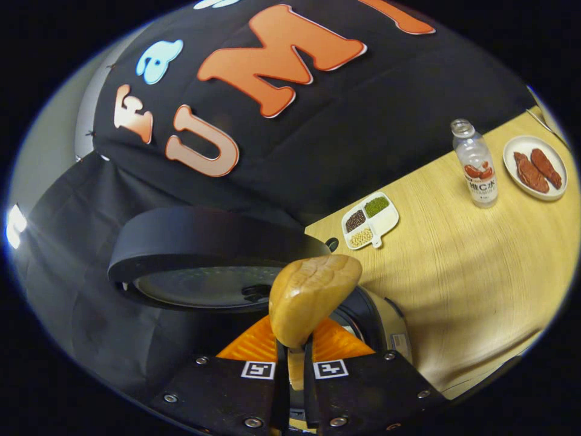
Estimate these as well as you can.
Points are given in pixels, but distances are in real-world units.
From the spot at pixel [193, 327] to the spot at pixel [299, 181] it is 82.0 cm.
Looking through the camera, the spot at pixel [297, 308] is about 7.8 cm away.
Of the spot at pixel [242, 193] and the spot at pixel [412, 122], nearest the camera position is the spot at pixel [412, 122].
